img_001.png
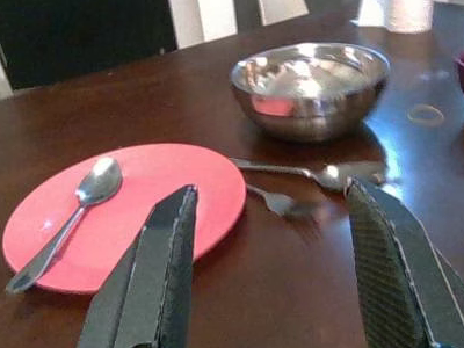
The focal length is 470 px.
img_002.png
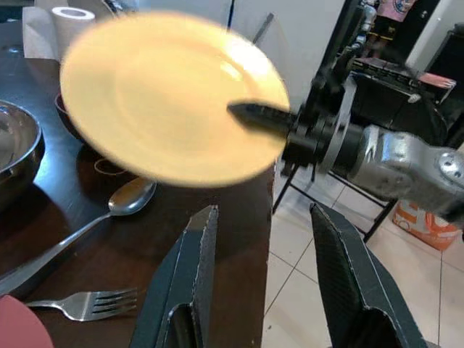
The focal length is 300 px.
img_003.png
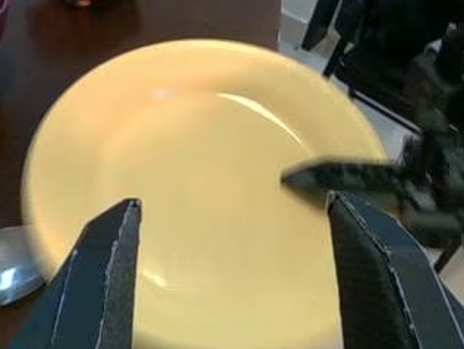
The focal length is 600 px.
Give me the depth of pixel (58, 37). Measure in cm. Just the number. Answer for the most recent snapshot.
51.1
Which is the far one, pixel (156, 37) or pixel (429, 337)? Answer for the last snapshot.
pixel (156, 37)
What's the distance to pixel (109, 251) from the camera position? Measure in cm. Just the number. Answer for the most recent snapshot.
8.7
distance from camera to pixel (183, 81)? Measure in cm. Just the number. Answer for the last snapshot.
37.0
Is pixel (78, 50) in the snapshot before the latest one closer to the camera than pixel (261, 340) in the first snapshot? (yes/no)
yes
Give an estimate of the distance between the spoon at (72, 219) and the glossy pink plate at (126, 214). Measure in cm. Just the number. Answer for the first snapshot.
4.8
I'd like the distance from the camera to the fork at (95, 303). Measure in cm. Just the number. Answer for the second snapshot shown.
23.9
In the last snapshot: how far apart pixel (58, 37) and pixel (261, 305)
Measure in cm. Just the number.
33.5
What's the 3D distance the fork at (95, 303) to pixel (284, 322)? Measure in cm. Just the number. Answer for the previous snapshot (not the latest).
81.3
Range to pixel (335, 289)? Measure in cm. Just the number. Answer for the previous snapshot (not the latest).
7.9
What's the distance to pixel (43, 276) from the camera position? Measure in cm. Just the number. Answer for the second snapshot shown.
24.6
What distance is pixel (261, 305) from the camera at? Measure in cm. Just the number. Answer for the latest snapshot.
28.8
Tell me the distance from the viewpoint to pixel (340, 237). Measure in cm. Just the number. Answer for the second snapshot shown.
8.4
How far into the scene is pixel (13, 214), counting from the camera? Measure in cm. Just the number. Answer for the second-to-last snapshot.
28.8
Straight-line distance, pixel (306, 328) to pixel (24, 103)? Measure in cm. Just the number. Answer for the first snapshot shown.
66.5
